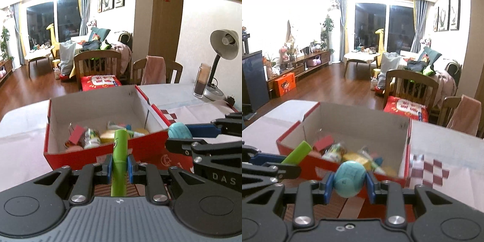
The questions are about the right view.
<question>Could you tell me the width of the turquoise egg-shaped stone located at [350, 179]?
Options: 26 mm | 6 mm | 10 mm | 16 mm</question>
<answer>26 mm</answer>
